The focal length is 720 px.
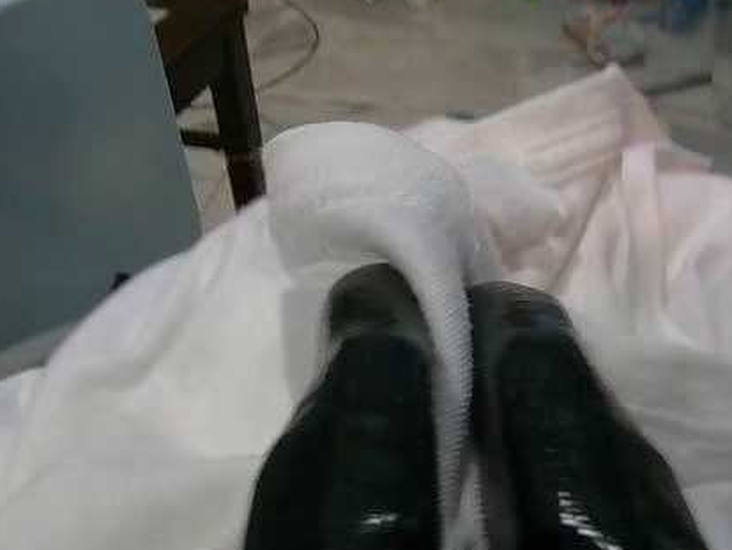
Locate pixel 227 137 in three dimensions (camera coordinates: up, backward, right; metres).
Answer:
(0.175, -0.911, -0.175)

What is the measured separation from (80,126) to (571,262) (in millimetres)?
283

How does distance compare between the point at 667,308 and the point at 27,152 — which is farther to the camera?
the point at 27,152

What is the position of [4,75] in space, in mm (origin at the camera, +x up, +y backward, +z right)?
(87, -315, -156)

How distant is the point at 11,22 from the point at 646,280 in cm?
28.7

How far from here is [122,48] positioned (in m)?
0.375

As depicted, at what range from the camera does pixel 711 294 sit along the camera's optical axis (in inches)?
6.44

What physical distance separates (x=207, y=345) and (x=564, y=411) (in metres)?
0.094

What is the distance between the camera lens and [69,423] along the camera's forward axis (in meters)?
0.134

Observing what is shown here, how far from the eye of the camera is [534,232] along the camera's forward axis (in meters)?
0.154

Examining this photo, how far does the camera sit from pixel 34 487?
0.119 meters

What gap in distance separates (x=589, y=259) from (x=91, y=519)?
11.2 centimetres

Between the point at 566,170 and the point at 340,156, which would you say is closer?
the point at 340,156

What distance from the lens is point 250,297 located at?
0.152 m

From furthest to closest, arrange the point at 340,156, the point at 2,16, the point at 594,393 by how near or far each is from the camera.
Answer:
1. the point at 2,16
2. the point at 340,156
3. the point at 594,393

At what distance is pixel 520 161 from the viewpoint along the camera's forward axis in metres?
0.170

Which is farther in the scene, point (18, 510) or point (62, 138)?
point (62, 138)

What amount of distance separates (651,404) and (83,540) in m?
0.089

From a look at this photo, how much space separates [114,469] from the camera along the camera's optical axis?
11.9cm

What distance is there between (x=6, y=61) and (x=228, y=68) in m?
0.559

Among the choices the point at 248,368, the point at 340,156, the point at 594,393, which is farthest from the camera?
the point at 248,368

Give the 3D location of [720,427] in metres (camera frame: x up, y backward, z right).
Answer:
(-0.024, -0.112, 0.056)

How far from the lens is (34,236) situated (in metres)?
0.346
